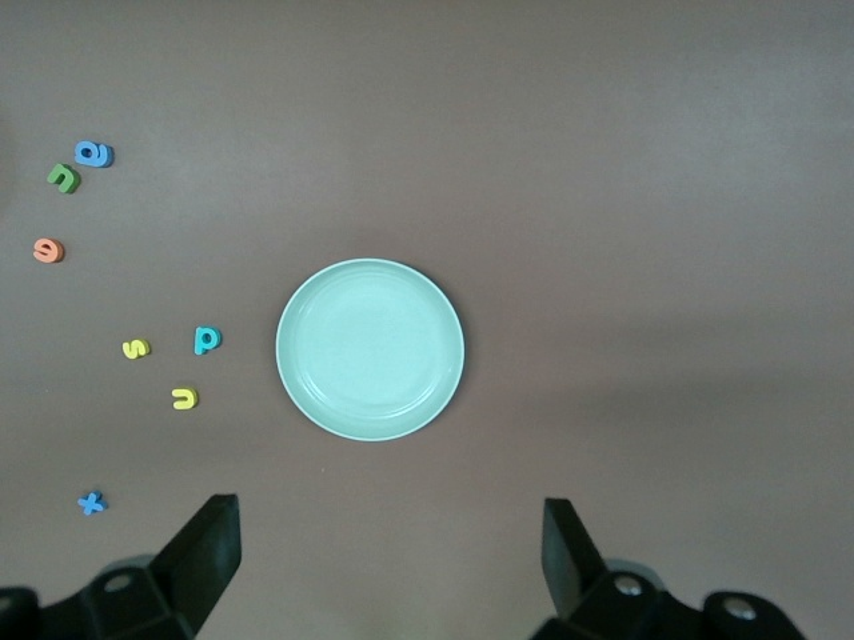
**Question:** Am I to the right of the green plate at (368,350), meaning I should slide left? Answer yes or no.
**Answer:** yes

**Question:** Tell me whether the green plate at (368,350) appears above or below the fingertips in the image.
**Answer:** above

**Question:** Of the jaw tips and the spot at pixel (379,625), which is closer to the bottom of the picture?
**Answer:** the spot at pixel (379,625)

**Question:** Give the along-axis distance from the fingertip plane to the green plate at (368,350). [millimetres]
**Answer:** 403 millimetres

